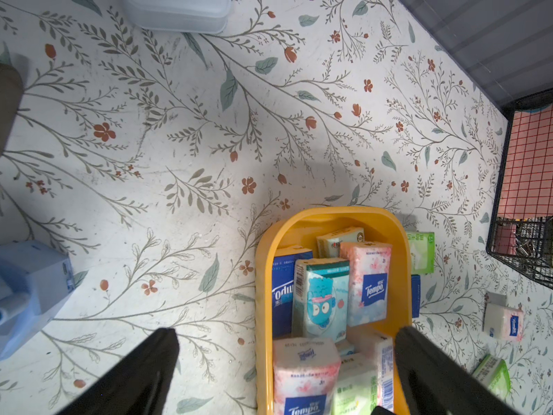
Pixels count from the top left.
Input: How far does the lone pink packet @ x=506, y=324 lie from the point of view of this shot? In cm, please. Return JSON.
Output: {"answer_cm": 38}
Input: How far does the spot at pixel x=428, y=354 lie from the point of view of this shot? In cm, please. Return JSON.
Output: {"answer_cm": 7}
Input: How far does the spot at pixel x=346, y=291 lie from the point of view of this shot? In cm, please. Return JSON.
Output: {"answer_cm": 22}
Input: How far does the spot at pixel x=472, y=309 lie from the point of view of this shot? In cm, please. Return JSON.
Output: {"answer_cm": 39}
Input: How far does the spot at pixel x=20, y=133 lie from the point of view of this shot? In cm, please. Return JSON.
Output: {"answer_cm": 17}
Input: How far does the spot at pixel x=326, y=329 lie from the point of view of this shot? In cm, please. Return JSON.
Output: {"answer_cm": 20}
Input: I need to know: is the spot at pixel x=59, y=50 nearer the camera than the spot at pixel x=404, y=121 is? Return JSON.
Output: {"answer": true}
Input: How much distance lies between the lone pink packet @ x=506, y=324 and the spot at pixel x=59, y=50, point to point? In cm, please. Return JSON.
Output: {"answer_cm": 66}
